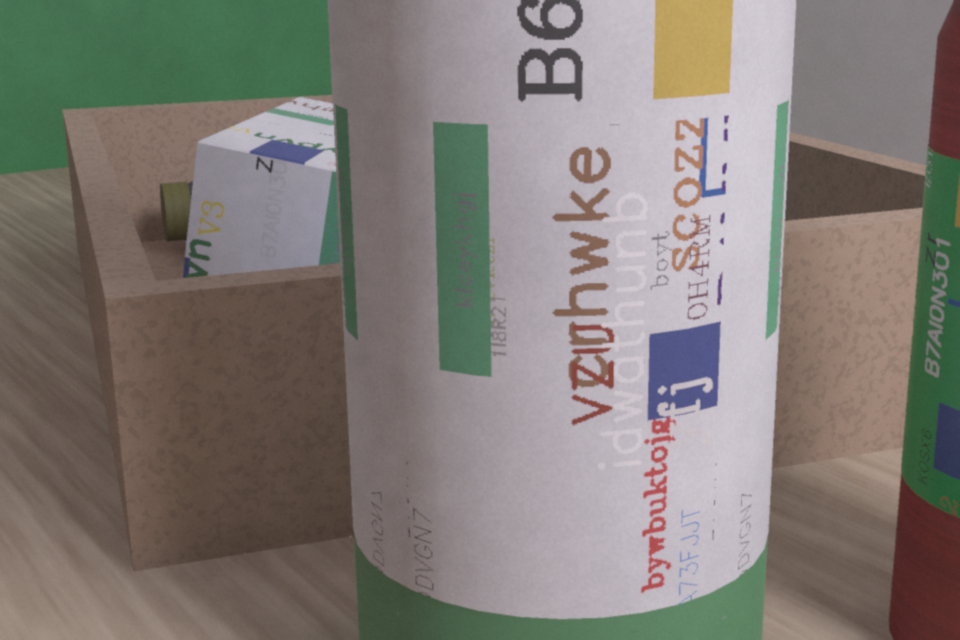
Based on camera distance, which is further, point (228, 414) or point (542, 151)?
point (228, 414)

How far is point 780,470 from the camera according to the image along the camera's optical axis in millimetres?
398

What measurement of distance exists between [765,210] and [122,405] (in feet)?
0.580

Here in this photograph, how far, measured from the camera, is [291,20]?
3.374ft

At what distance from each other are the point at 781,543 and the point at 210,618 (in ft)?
0.501

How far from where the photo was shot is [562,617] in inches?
9.26

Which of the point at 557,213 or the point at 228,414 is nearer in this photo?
the point at 557,213

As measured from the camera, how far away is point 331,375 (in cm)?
34.4

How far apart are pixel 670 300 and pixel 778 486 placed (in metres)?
0.183

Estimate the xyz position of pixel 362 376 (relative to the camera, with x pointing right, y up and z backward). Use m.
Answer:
(-0.022, -0.011, -0.247)

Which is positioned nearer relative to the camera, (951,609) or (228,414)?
(951,609)

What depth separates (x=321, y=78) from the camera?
1.055m

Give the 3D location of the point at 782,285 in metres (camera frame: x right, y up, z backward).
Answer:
(0.090, 0.010, -0.383)

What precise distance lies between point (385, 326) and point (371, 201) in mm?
23

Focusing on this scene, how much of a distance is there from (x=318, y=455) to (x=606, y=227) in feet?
0.519

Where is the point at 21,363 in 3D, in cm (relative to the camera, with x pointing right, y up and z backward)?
(-18.2, -1.7, -51.2)

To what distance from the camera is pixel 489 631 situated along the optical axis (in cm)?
23.9

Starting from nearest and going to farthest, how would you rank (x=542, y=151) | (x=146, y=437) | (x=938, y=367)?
1. (x=542, y=151)
2. (x=938, y=367)
3. (x=146, y=437)

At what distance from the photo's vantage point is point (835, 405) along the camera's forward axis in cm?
40.1

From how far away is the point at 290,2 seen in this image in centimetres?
102.4

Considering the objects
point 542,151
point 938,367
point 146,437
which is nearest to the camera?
point 542,151

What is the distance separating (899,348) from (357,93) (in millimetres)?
237

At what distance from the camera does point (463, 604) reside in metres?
0.240
